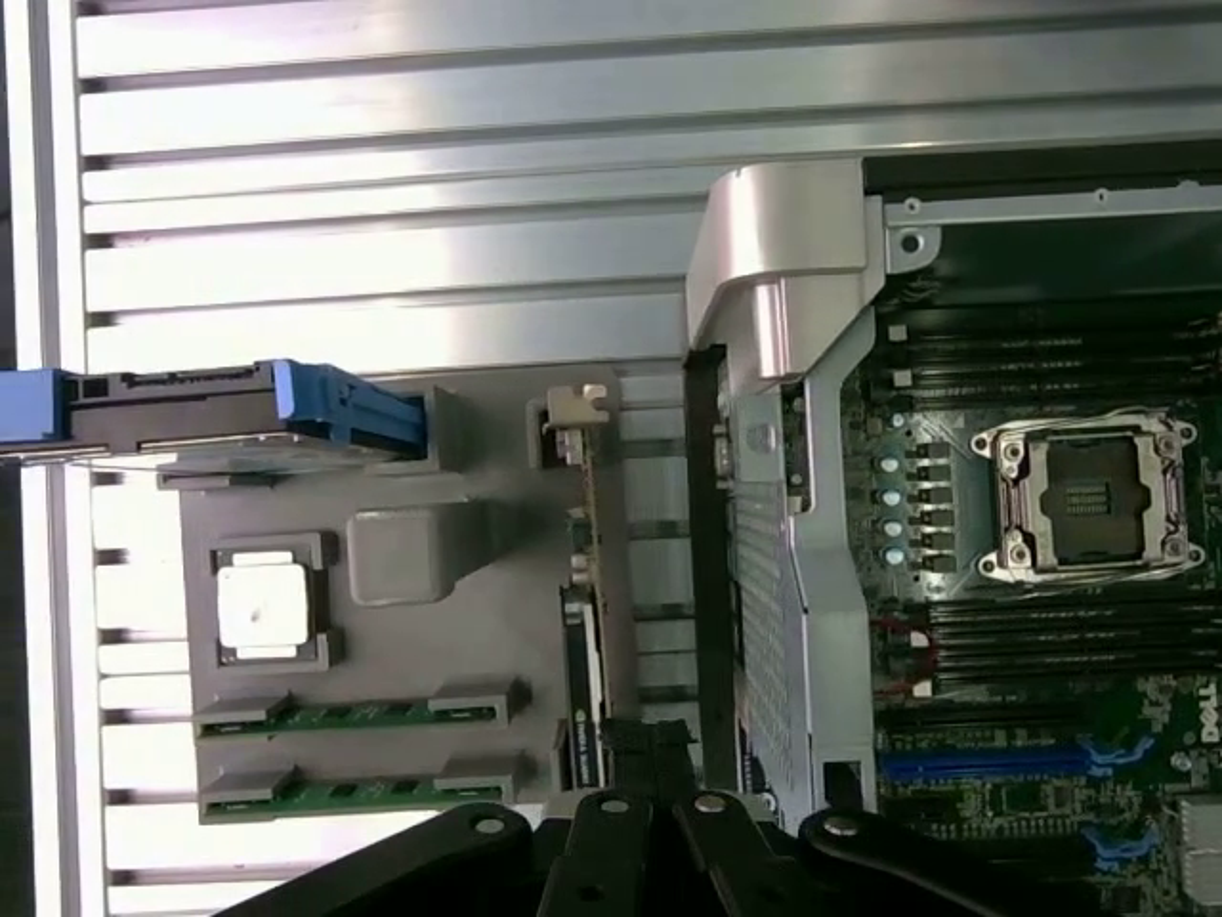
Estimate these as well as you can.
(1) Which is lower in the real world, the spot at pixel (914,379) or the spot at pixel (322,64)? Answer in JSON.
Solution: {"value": "spot at pixel (322,64)"}
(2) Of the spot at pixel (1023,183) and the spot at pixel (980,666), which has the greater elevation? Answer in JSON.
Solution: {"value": "spot at pixel (1023,183)"}
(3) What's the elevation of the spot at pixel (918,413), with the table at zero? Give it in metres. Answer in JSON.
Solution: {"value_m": 0.023}
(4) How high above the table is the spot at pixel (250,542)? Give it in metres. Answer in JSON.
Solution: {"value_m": 0.019}
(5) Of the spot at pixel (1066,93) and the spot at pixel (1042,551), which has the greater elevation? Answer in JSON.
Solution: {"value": "spot at pixel (1042,551)"}
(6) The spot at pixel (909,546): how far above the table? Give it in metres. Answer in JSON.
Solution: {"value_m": 0.022}
